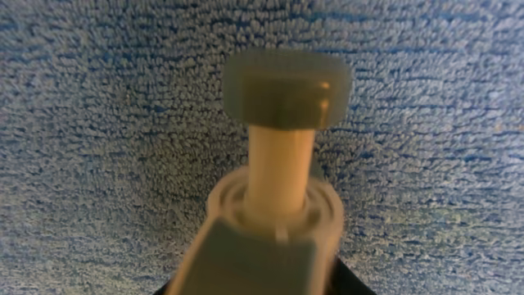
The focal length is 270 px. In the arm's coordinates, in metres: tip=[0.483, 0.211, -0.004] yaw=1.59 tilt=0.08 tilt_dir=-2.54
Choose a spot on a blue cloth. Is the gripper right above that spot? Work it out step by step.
Blue cloth: pixel (97, 123)
Spot straight below the gripper: (259, 230)
Error right in the picture ≈ -0.057 m
Error up in the picture ≈ 0.043 m
Picture right, in the arm's axes = (cos(yaw), sin(yaw)) = (cos(1.59), sin(1.59)) = (-0.019, 1.000)
Picture up, in the arm's axes = (-sin(yaw), cos(yaw)) = (-1.000, -0.019)
Move = error right * picture right + error up * picture up = -0.057 * (-0.019, 1.000) + 0.043 * (-1.000, -0.019) = (-0.042, -0.058) m
Goal = tip + move = (0.483, 0.211) + (-0.042, -0.058) = (0.441, 0.153) m
Distance to move = sqrt((-0.042)^2 + (-0.058)^2) = 0.072 m
Lined up (within 0.02 m)? 0.072 >= 0.02, so no
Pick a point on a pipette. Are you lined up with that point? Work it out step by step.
Pipette: pixel (281, 177)
Spot straight below the gripper: (259, 230)
Error right in the picture ≈ 0.008 m
Error up in the picture ≈ 0.032 m
Picture right, in the arm's axes = (cos(yaw), sin(yaw)) = (cos(1.59), sin(1.59)) = (-0.019, 1.000)
Picture up, in the arm's axes = (-sin(yaw), cos(yaw)) = (-1.000, -0.019)
Move = error right * picture right + error up * picture up = 0.008 * (-0.019, 1.000) + 0.032 * (-1.000, -0.019) = (-0.032, 0.007) m
Goal = tip + move = (0.483, 0.211) + (-0.032, 0.007) = (0.451, 0.218) m
Distance to move = sqrt((-0.032)^2 + 0.007^2) = 0.033 m
Lined up (within 0.02 m)? 0.033 >= 0.02, so no
